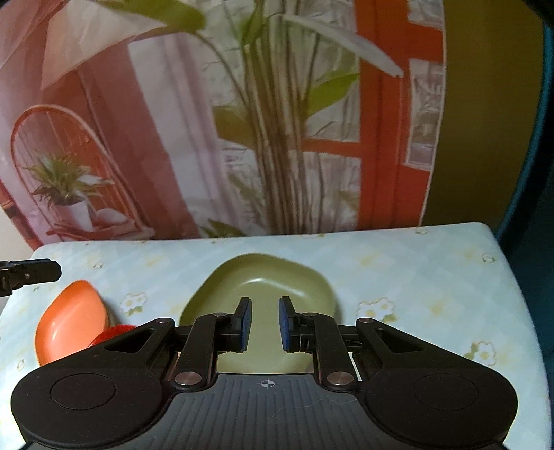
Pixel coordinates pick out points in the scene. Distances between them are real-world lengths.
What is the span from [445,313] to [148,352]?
29.2 centimetres

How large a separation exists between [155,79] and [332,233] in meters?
0.35

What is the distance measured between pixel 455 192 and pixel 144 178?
51.4 cm

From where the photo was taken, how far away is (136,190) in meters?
0.43

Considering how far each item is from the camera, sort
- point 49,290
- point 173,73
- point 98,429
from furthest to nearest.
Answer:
1. point 49,290
2. point 173,73
3. point 98,429

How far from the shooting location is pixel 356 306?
267 mm

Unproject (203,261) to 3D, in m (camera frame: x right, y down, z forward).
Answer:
(-0.093, 0.030, 0.363)

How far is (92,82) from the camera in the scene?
27.1cm

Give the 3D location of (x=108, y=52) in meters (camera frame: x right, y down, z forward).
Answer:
(-0.223, -0.265, 0.237)

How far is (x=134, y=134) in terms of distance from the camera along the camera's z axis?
1.121 ft

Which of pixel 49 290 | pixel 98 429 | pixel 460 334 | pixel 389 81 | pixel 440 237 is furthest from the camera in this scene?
pixel 49 290

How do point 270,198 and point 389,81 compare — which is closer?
point 389,81

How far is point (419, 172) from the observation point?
1.005 ft

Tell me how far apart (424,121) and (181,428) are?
359 mm

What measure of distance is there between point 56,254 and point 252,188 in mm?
489

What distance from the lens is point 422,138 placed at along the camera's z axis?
0.895ft

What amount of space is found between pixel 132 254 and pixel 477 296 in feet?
1.71

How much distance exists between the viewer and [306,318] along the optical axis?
0.10 m

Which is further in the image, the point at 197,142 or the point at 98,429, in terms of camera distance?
the point at 197,142

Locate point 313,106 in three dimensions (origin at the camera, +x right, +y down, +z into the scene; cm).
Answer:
(5.5, -16.1, 27.8)

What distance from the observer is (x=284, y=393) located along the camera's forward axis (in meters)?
0.05

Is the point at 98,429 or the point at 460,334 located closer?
the point at 98,429

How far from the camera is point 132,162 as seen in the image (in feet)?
1.25
